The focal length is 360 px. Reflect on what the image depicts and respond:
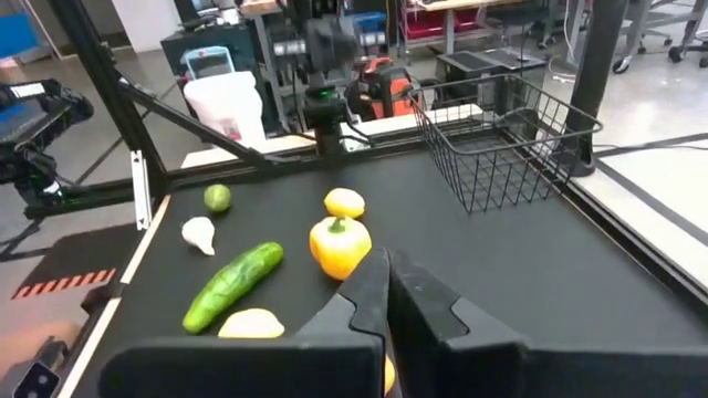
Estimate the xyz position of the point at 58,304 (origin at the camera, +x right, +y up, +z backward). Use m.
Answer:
(-1.388, -0.483, -1.653)

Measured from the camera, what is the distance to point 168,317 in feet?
1.552

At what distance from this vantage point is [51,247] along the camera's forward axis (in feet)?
6.850

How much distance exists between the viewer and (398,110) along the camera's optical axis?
6.977ft

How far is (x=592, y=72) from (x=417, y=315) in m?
2.119

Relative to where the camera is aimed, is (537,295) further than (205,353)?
Yes

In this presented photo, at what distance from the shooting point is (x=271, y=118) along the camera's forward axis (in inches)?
113.33

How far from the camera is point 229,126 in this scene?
7.447ft

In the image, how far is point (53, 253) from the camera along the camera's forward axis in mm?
2006

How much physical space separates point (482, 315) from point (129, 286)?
597 mm

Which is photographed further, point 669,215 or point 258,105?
point 258,105

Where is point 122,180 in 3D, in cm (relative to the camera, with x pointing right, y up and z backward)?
(-50.8, 4.3, -77.3)

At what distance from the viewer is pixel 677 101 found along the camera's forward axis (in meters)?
2.495

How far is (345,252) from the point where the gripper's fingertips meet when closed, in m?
0.339

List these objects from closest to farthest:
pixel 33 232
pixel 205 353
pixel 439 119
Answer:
pixel 205 353 < pixel 439 119 < pixel 33 232

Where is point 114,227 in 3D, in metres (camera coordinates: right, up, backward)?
(-1.474, -0.162, -2.170)

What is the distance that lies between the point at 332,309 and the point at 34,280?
2447 millimetres

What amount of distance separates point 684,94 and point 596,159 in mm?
1213

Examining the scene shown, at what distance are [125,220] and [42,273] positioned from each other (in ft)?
1.626

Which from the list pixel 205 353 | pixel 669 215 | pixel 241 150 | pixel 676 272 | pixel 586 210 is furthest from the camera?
pixel 669 215

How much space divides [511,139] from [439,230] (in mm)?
305

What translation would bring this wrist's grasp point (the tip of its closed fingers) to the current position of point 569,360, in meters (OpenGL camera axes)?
(0.010, 0.003, 0.074)

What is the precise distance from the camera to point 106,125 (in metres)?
3.605

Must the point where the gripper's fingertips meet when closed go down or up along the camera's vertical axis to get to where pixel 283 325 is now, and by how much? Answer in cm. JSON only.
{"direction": "down", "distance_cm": 13.5}

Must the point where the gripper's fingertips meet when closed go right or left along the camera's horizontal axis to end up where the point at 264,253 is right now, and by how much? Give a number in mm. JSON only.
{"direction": "left", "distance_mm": 139}

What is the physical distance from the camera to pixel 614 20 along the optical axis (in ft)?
5.223

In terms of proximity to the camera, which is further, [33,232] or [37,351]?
[33,232]
